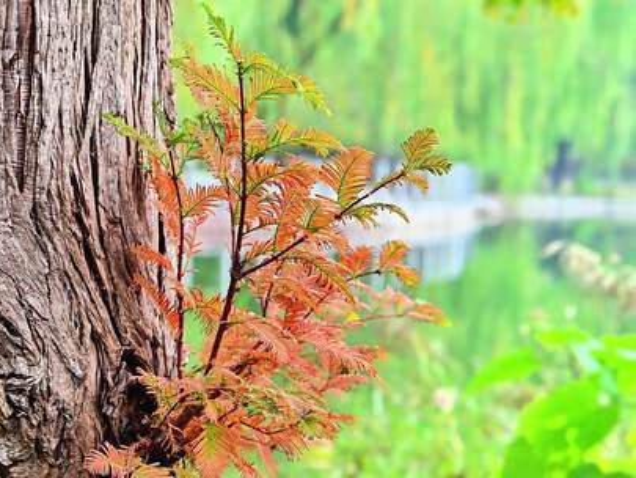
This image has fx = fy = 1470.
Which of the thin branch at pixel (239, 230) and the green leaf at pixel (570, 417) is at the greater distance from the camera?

The green leaf.

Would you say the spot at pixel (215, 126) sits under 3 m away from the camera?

Yes.

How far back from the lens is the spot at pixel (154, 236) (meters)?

1.478 m.

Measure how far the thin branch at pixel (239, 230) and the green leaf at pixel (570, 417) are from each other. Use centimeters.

68.2 cm.

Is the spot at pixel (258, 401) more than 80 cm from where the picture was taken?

Yes.

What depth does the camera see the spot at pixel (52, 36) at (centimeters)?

140.8 cm.

